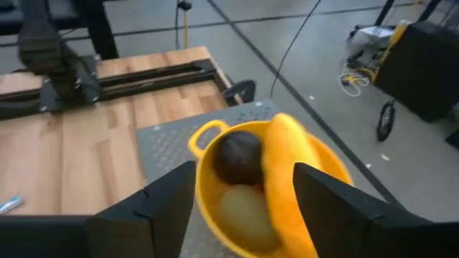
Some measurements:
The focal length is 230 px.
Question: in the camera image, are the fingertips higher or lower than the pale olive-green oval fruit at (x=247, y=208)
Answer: higher

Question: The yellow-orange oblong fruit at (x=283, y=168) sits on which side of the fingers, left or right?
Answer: right

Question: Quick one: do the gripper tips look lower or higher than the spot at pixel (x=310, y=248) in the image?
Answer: higher

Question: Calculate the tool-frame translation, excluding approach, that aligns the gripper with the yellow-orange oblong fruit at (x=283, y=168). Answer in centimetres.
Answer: 3.4 centimetres right, 3.7 centimetres down

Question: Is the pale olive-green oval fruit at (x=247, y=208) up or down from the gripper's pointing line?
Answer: down

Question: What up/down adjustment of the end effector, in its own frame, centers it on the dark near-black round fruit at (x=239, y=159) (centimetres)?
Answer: 4.8 centimetres down

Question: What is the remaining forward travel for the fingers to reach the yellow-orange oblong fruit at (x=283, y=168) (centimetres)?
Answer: 6.7 centimetres

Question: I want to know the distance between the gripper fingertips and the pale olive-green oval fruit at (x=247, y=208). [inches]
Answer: 4.4 inches

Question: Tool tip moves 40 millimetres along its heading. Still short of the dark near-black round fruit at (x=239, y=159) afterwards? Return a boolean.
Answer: true

